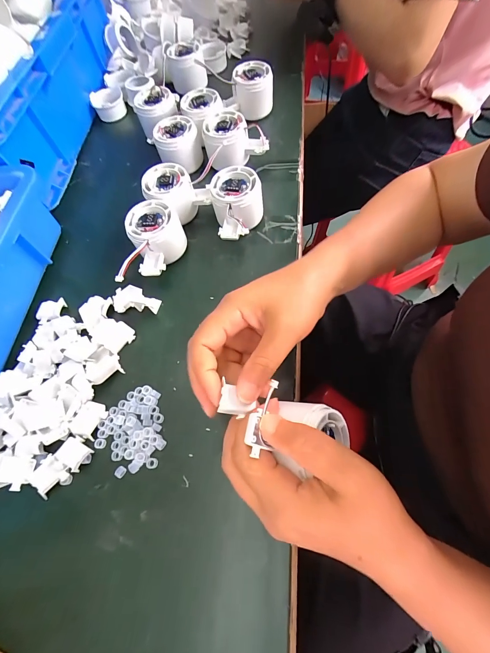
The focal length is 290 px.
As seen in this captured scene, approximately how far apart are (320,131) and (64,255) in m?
0.689

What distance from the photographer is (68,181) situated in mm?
421

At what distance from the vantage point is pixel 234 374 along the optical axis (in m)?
0.240

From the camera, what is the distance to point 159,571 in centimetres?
23.5

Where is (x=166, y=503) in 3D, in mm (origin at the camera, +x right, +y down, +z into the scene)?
(-67, 152, 252)

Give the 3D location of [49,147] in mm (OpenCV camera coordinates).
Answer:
(-264, -241, 398)

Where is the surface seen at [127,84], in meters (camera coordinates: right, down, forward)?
(-0.189, -0.390, 0.474)

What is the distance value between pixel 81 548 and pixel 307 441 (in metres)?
0.222

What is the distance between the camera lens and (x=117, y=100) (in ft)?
1.557

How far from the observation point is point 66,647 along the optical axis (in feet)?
0.731

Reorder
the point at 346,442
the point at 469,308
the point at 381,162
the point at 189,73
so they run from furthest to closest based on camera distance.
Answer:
the point at 381,162 → the point at 189,73 → the point at 469,308 → the point at 346,442

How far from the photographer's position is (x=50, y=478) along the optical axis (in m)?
0.262

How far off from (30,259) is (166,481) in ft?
0.941

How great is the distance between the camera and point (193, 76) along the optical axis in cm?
47.9

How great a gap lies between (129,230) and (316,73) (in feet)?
6.313

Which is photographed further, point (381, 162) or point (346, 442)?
point (381, 162)

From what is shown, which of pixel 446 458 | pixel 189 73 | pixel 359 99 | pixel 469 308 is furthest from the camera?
pixel 359 99

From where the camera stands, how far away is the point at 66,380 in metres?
0.286

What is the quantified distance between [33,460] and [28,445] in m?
0.015

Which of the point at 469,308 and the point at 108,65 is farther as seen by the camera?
the point at 108,65

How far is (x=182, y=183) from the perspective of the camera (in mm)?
342

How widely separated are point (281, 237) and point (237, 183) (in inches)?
3.09

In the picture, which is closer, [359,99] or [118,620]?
[118,620]
